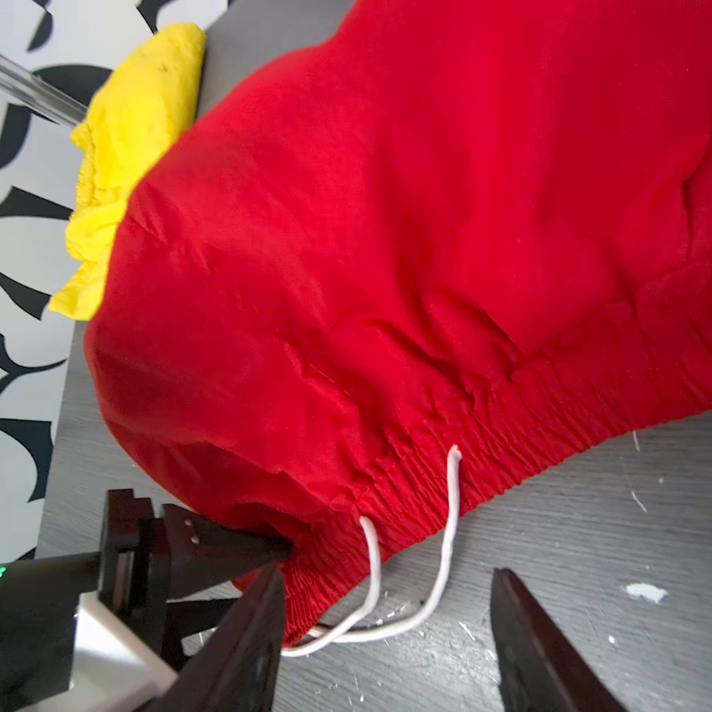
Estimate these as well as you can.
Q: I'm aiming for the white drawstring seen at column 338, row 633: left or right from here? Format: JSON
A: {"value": "left"}
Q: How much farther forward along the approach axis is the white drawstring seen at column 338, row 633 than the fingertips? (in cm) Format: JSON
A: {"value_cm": 7.3}
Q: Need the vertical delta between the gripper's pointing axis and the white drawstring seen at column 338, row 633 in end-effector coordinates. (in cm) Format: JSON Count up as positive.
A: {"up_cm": -14.2}
